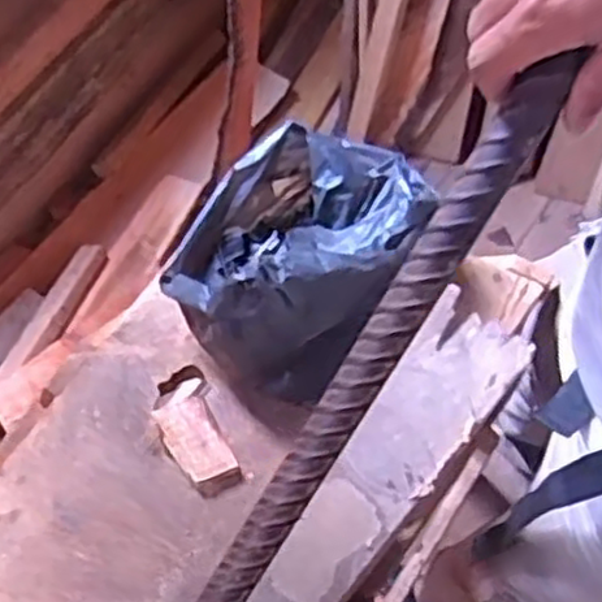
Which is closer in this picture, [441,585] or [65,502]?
[65,502]

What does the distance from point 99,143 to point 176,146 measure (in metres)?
0.139

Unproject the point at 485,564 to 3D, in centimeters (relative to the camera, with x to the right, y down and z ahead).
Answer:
(14.9, 21.4, 71.9)

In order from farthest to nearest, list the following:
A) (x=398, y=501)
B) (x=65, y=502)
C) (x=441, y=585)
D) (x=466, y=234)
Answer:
(x=441, y=585), (x=65, y=502), (x=398, y=501), (x=466, y=234)

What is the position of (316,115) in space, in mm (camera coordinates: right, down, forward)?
(26, -342, 1689)

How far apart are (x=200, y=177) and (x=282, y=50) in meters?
0.385

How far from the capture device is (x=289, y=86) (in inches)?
64.27

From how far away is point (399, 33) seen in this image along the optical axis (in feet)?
4.667

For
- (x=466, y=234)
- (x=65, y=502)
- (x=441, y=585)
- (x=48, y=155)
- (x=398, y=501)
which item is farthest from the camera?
(x=48, y=155)

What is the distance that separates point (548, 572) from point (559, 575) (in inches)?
0.49

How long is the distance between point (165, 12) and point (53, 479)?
3.466 feet

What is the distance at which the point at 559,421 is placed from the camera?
0.518m

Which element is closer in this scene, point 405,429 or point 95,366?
point 405,429

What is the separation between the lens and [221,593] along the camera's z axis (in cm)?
48.6

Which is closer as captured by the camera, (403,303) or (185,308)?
(403,303)

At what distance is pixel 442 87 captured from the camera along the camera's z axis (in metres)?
1.539

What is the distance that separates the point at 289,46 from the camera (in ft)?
5.736

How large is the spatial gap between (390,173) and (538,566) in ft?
1.163

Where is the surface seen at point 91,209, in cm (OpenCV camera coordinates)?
(-35.3, -15.2, 149.4)

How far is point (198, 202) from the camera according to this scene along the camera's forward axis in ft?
4.905

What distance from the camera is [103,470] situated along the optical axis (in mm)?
724

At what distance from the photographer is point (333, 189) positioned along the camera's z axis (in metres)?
0.791

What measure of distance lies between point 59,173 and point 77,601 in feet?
3.250
